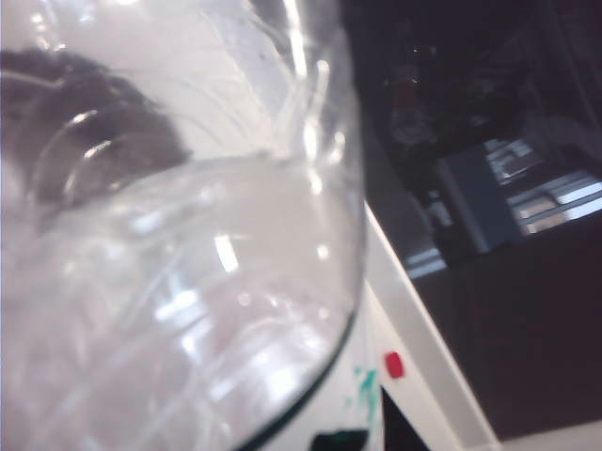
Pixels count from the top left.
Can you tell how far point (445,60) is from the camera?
49.7 centimetres
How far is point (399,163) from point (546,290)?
26.6 centimetres
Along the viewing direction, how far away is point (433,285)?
61.5 centimetres
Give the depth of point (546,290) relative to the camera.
58.0 centimetres
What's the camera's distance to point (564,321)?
59.3 centimetres
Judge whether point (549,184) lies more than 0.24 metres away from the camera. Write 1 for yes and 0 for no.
1
